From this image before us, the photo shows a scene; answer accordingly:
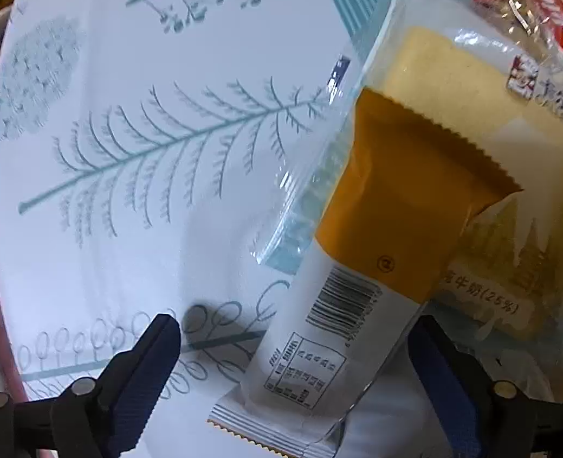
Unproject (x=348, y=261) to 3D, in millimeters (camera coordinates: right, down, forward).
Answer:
(17, 9, 86)

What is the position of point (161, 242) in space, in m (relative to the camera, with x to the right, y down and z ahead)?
(-0.048, 0.005, 0.128)

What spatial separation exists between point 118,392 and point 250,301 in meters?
0.06

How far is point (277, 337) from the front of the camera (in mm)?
100

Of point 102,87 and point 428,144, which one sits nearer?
point 428,144

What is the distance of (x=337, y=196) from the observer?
8.8 cm

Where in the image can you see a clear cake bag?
(476, 89)

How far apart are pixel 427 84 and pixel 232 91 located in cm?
7.9

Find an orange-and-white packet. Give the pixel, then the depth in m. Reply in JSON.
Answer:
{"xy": [362, 265], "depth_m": 0.085}

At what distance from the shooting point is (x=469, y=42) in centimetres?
9.6

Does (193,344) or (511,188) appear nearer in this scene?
(511,188)

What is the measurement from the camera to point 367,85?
10.7 centimetres

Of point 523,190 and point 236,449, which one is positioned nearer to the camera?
point 523,190

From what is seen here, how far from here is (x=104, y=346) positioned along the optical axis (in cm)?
12.5

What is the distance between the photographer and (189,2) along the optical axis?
14.0 centimetres

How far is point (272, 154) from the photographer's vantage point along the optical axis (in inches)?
5.11

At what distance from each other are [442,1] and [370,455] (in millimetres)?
189

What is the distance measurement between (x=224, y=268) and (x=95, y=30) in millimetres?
151

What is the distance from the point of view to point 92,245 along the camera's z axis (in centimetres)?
13.0

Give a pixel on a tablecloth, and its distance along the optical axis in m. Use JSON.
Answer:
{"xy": [118, 146], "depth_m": 0.133}
